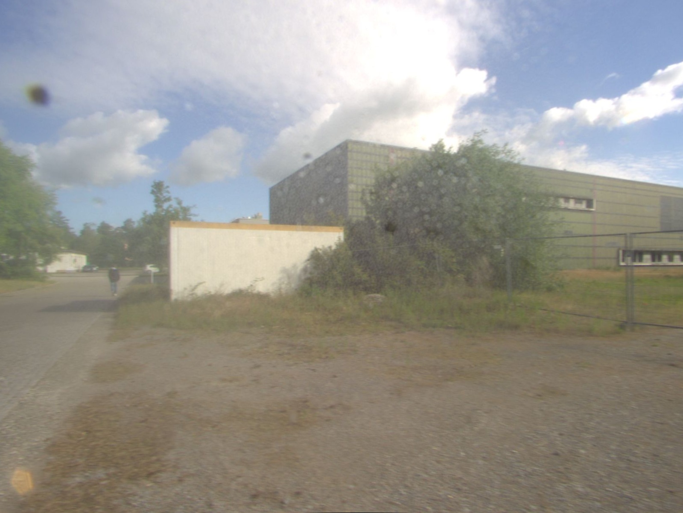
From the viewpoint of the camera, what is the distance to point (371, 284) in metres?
15.3

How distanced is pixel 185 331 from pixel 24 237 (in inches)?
1344

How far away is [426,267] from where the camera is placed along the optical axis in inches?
684

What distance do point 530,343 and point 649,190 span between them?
52.7 m

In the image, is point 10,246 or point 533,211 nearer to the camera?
point 533,211

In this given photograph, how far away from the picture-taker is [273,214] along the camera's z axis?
51404 mm

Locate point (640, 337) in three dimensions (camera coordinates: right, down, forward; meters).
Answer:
(5.77, 1.50, 7.86)

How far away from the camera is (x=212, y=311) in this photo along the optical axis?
1059 cm

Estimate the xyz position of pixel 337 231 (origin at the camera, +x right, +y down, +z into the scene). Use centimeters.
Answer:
(-12, -94, 1603)

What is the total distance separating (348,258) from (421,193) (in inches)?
191

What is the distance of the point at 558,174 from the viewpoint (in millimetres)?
41572

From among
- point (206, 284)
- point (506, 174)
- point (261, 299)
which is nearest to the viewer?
point (261, 299)

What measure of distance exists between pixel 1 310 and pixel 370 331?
13812mm

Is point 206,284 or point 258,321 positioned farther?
point 206,284

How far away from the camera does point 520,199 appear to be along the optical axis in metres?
17.2

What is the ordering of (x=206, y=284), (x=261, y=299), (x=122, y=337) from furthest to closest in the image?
(x=206, y=284) > (x=261, y=299) > (x=122, y=337)

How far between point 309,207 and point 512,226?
2503 cm

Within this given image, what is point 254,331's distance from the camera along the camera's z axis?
357 inches

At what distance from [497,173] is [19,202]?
29.3 meters

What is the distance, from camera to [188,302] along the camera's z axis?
12052 mm

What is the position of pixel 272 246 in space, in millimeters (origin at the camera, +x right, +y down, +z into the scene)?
(-2436, -351, 15033)

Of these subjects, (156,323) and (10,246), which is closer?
(156,323)

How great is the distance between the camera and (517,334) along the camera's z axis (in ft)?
28.2
